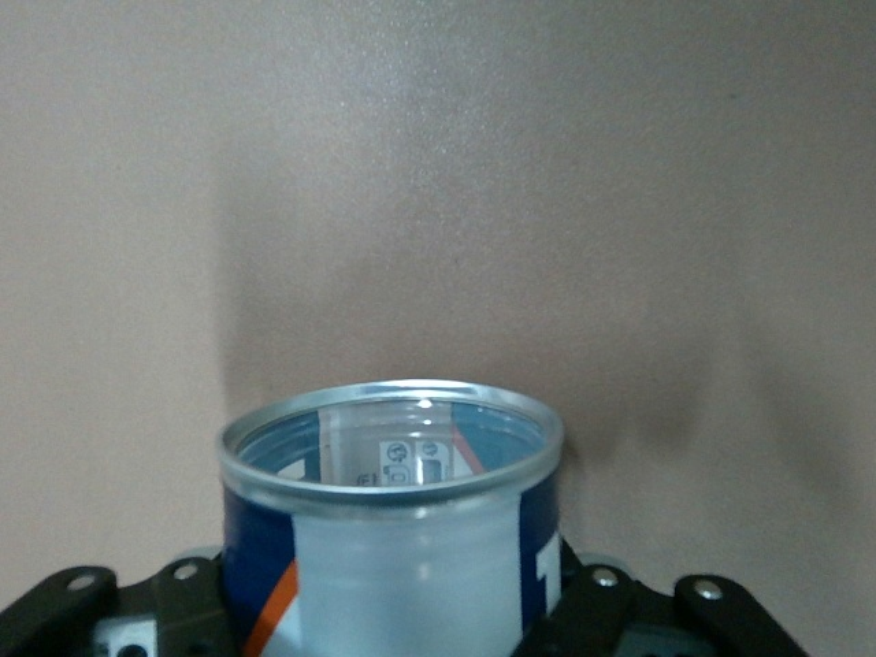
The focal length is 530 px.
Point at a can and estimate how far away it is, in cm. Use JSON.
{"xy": [390, 505], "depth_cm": 8.2}
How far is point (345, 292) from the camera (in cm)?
15.2
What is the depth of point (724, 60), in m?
0.133
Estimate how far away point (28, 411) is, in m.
0.169
